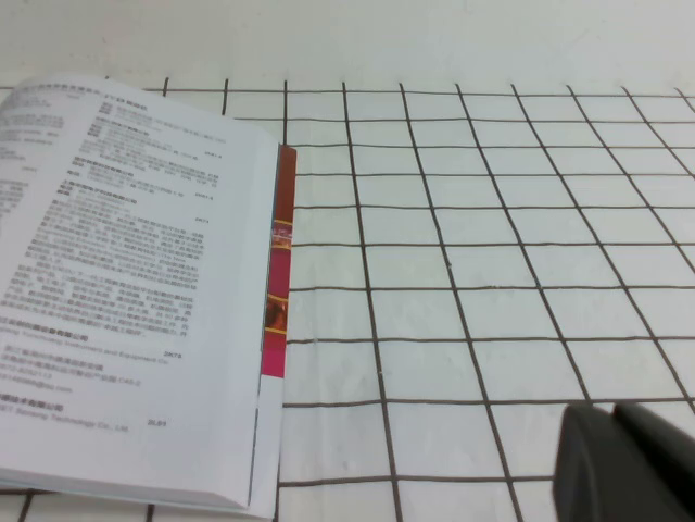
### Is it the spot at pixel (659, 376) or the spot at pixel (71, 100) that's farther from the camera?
the spot at pixel (71, 100)

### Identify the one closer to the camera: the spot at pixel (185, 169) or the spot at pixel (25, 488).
the spot at pixel (25, 488)

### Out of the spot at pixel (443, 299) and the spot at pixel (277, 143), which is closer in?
the spot at pixel (443, 299)

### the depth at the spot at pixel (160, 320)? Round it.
32cm

